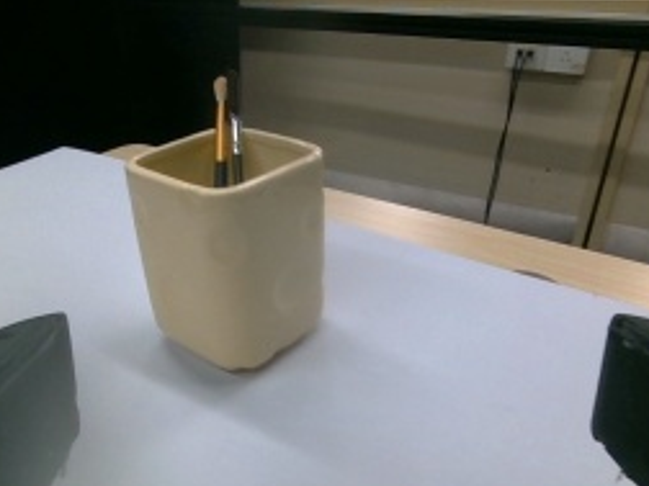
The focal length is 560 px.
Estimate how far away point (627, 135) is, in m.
1.270
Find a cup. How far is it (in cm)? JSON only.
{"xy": [230, 240], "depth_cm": 26.1}
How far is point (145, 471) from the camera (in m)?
0.258
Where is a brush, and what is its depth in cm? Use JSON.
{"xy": [220, 83], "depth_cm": 32.0}
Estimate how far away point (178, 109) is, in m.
1.235
